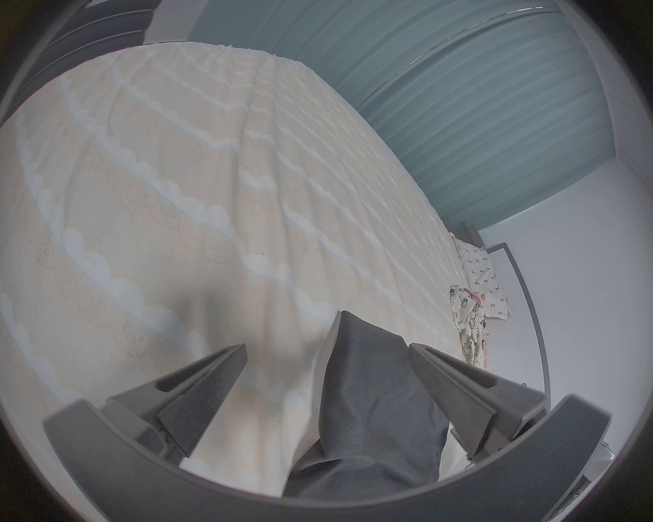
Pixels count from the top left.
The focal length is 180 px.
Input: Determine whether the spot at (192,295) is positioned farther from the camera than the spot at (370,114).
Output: No
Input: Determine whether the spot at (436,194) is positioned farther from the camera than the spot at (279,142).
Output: Yes
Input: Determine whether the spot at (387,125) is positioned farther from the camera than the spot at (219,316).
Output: Yes
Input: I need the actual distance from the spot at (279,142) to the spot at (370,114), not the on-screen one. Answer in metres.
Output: 1.27 m
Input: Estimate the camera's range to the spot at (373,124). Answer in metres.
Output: 1.08 m
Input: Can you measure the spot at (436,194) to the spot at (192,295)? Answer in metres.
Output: 1.80 m
